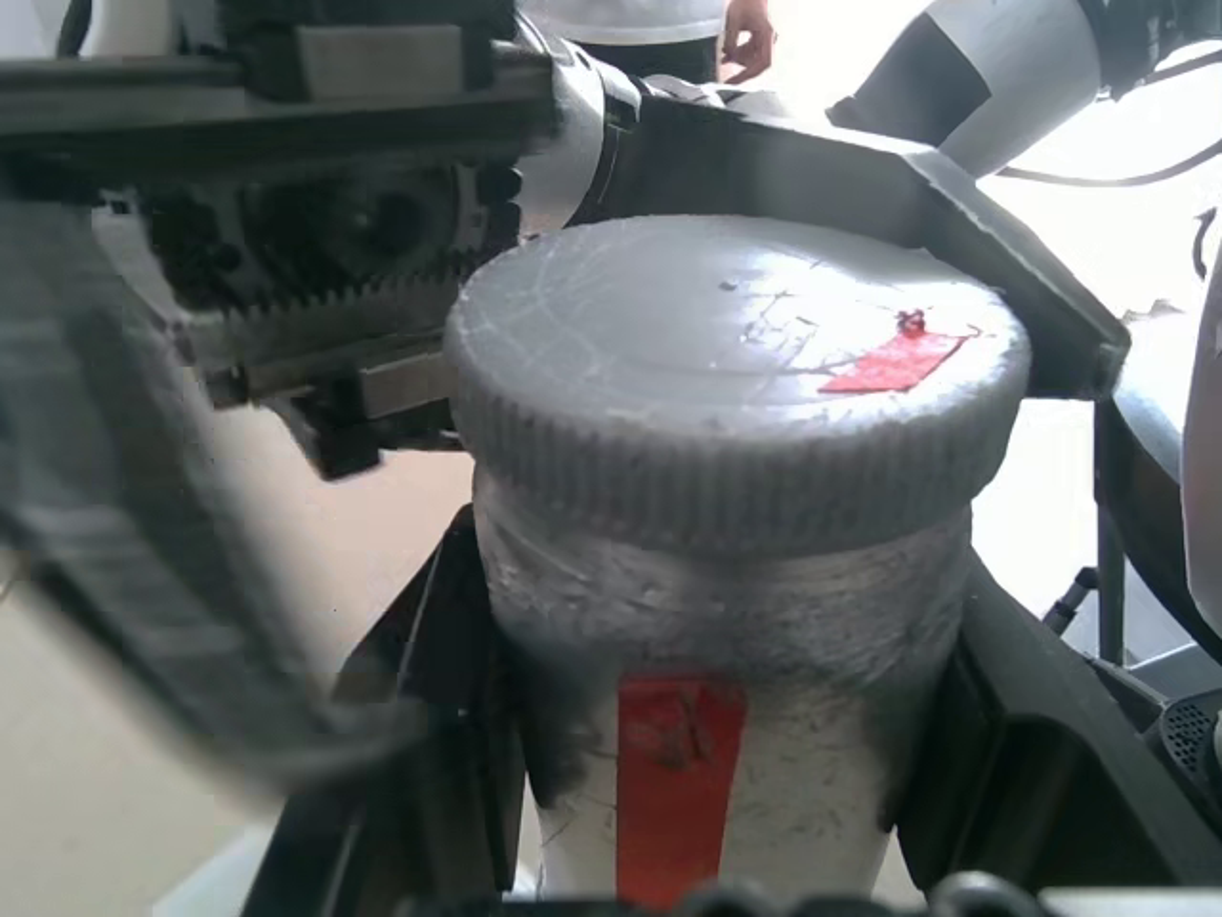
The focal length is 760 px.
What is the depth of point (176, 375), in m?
0.07
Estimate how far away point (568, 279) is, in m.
0.07
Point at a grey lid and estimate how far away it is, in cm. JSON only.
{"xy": [646, 362], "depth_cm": 5.7}
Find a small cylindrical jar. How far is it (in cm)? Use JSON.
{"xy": [697, 658], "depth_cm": 5.7}
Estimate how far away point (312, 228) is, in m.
0.09
